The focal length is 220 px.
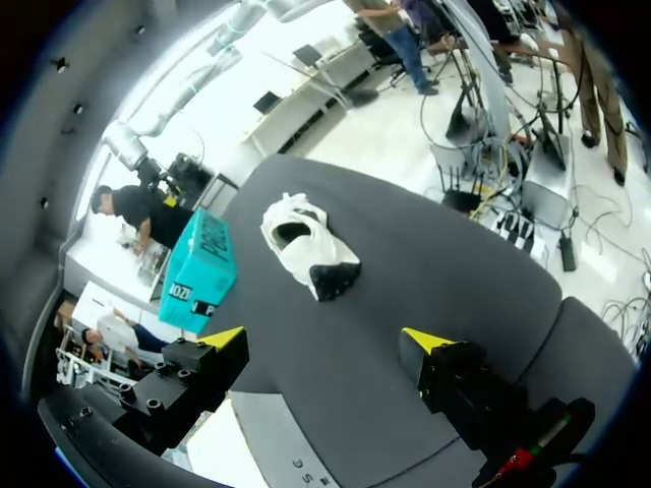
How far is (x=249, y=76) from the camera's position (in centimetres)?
225.4

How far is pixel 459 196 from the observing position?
36.15 inches

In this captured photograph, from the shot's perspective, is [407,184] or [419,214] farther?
[407,184]

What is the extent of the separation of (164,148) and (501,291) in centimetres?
351.6

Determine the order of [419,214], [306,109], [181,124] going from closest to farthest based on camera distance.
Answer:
1. [419,214]
2. [181,124]
3. [306,109]

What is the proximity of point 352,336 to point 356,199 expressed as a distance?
0.840 ft

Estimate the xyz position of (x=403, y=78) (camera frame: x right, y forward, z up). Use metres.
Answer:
(1.115, 2.177, 2.422)

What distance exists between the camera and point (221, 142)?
8.473ft

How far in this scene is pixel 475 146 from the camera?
0.741m

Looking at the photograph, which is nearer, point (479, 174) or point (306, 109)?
point (479, 174)

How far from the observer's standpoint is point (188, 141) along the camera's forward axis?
2.325 m

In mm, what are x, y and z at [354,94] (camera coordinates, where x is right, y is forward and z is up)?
(421, 2436, 2196)

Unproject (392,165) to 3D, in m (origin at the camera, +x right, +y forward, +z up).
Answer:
(0.530, 1.542, 0.663)

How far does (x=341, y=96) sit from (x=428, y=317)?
3381mm

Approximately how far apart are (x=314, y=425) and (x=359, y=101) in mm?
3265

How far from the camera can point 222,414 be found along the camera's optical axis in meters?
0.223

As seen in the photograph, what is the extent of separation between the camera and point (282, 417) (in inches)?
9.87

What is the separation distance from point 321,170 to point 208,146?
112.49 inches

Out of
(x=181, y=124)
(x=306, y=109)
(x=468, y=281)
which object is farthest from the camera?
(x=306, y=109)

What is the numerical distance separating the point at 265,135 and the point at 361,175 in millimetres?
3083

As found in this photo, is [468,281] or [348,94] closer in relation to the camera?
[468,281]

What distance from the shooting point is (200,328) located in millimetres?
592

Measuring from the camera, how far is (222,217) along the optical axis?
3.307 ft
